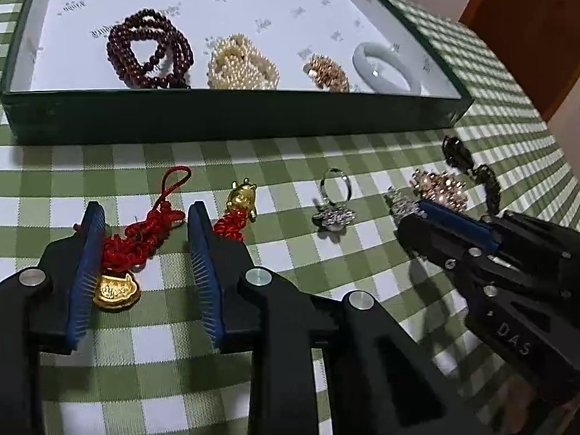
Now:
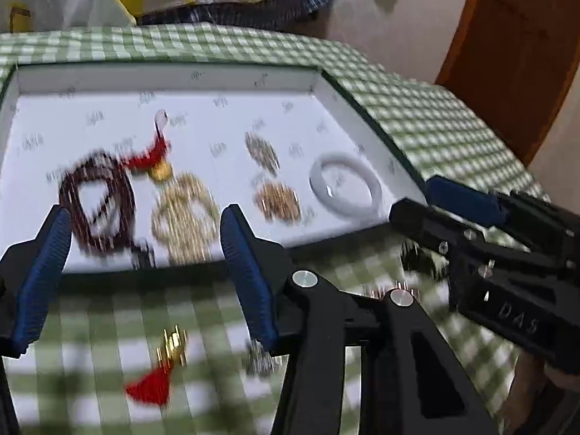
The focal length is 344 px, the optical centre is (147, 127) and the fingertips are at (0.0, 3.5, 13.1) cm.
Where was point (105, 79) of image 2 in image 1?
out of view
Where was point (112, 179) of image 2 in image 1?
[163, 33]
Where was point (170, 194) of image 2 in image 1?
[224, 50]
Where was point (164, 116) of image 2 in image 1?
out of view
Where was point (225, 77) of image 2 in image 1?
out of view
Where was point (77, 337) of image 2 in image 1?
[133, 186]
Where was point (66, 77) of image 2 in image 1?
out of view
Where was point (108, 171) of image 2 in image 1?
[158, 27]
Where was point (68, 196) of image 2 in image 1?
[117, 47]
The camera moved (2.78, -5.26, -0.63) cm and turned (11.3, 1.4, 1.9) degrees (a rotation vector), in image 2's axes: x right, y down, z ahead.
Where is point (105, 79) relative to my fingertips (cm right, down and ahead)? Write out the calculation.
Match in image 1: out of view, so can't triangulate
Estimated depth ≈ 32.5 cm
Right of the camera = (x − centre x) × depth / focal length = (105 − 147) × 32.5 / 344 = -4.0 cm
Down from the camera = (y − centre y) × depth / focal length = (79 − 127) × 32.5 / 344 = -4.5 cm
Offset = (right, down, depth) − fingertips = (-4.0, -4.5, 32.5) − (0.0, 3.5, 13.1) = (-4.0, -8.0, 19.4) cm
Would the fingertips close on that exact spot? no
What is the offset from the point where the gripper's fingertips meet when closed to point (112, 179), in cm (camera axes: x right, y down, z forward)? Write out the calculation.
Match in image 1: (163, 33)
Lens distortion: small
With the camera's turn undone = (163, 33) rotated by (-11.3, -1.4, -1.9) degrees = (152, 103)
Disparity in y = 103 − 179 = -76 px
Pixels from centre = 103 − 127 = -24 px
Depth = (focal length × move down − pixels from centre × move ahead) / disparity = (344 × (-5.26) − (-24) × (-0.63)) / (-76) = (-1809.44 − 15.12) / (-76) = -1824.56 / (-76) = 24.0 cm
Right of the camera = (x − centre x) × depth / focal length = (112 − 147) × 24.0 / 344 = -2.4 cm
Down from the camera = (y − centre y) × depth / focal length = (179 − 127) × 24.0 / 344 = 3.6 cm
Offset = (right, down, depth) − fingertips = (-2.4, 3.6, 24.0) − (0.0, 3.5, 13.1) = (-2.4, 0.1, 10.9) cm
Would the fingertips close on that exact spot? no
